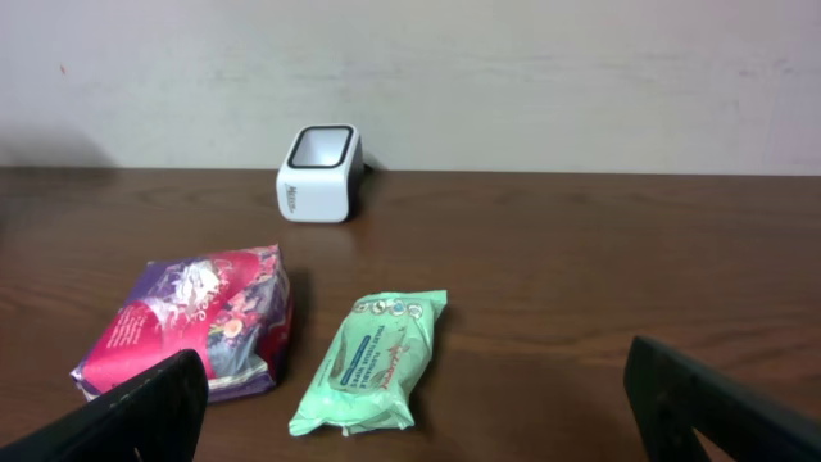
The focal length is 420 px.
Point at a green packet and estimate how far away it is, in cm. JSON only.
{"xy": [377, 357], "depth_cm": 28.0}
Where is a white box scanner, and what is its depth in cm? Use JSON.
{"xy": [323, 167], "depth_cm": 47.9}
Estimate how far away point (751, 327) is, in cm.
31.8
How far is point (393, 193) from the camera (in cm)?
56.3
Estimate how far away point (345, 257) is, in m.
0.44
